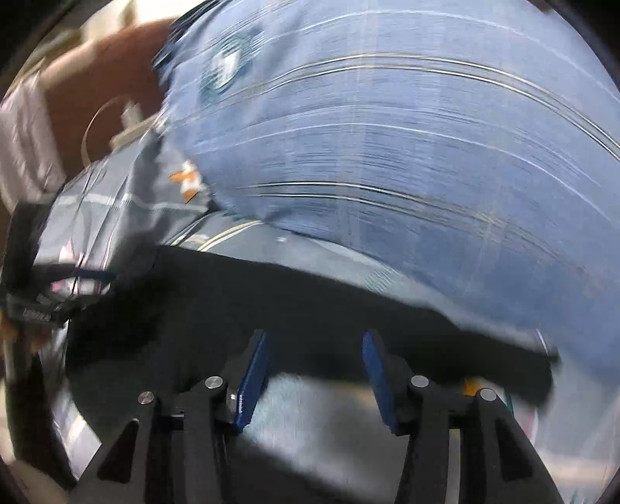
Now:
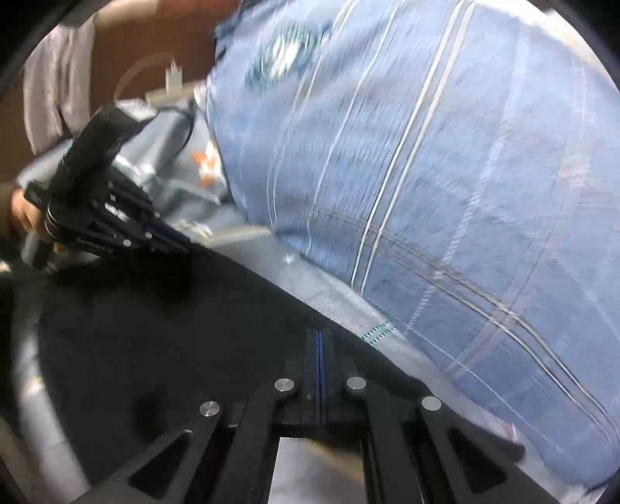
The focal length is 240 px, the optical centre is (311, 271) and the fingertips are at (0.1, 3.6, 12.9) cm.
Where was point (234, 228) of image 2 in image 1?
[226, 227]
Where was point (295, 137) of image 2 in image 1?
[258, 129]
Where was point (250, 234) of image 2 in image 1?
[242, 227]
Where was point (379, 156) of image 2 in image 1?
[334, 122]
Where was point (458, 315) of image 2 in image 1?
[449, 239]
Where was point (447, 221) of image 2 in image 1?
[411, 159]
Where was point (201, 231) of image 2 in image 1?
[196, 238]
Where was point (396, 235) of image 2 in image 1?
[370, 184]
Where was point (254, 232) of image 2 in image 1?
[245, 224]
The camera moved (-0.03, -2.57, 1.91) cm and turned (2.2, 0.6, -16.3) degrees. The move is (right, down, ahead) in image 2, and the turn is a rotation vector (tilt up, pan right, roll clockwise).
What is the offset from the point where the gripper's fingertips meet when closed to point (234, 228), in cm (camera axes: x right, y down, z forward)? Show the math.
Same point in image 1: (226, 227)
Lens distortion: too large to triangulate
Depth ~ 32.3 cm
Right of the camera ~ -10.9 cm
Down from the camera ~ -6.1 cm
From the fingertips = (right, down, depth) - fingertips = (-10.9, -6.1, 32.3) - (0.1, 3.6, 12.9) = (-11.0, -9.7, 19.4) cm
Between the fingers? no
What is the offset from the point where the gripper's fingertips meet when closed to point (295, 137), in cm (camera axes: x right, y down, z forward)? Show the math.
Same point in image 1: (258, 129)
Lens distortion: too large to triangulate
Depth ~ 24.8 cm
Right of the camera ~ -1.9 cm
Down from the camera ~ -15.6 cm
From the fingertips = (right, down, depth) - fingertips = (-1.9, -15.6, 24.8) - (0.1, 3.6, 12.9) = (-2.0, -19.2, 11.9) cm
Between the fingers? no
